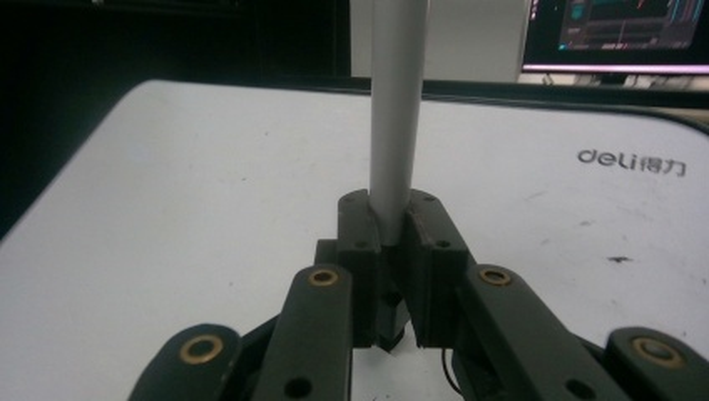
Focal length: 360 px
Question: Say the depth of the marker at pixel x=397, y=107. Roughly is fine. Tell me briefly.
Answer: Estimated at 3in.

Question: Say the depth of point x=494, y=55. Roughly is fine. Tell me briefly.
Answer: Estimated at 56in.

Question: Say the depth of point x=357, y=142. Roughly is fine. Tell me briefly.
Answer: Estimated at 7in.

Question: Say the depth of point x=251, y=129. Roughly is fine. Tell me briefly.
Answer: Estimated at 9in.

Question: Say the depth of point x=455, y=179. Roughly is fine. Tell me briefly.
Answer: Estimated at 6in.

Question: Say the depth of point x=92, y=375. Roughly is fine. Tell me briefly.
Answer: Estimated at 7in.

